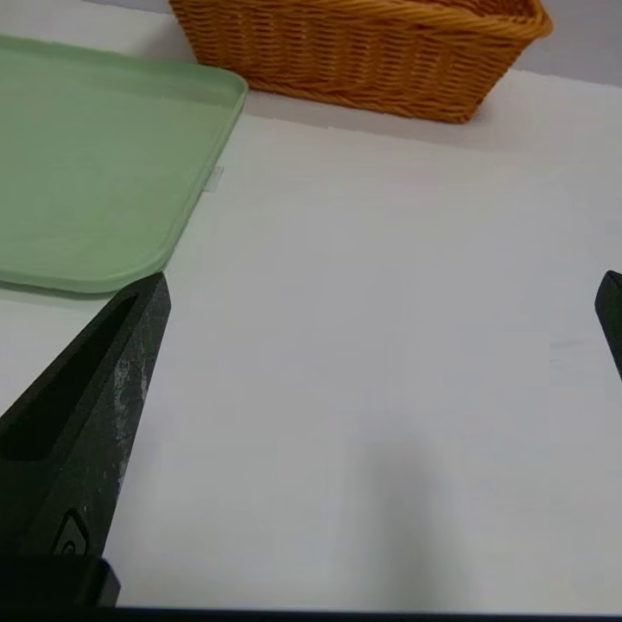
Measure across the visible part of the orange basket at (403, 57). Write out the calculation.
Real size: about 24.1 cm
Edge pixels: (199, 61), (514, 61)
Size in the image = 514 - 199 = 315 px
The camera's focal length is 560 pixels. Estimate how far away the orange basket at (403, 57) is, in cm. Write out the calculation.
Depth = focal length * real size / size in the image = 560 * 24.1 / 315 = 42.8 cm
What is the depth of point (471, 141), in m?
0.432
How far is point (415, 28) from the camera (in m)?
0.380
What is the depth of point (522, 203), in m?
0.370
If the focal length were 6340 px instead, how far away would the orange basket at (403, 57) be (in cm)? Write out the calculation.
Depth = focal length * real size / size in the image = 6340 * 24.1 / 315 = 485.1 cm
